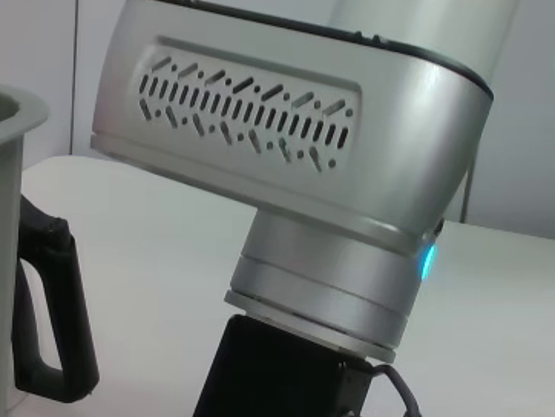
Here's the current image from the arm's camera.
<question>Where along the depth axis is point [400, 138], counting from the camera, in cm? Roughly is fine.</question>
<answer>24 cm</answer>
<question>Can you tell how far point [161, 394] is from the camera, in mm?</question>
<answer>520 mm</answer>
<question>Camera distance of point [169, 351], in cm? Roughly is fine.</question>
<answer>57 cm</answer>
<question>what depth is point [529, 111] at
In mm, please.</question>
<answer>819 mm</answer>
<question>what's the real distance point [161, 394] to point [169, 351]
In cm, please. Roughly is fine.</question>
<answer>5 cm</answer>
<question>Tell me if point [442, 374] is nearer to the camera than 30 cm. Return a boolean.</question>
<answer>false</answer>
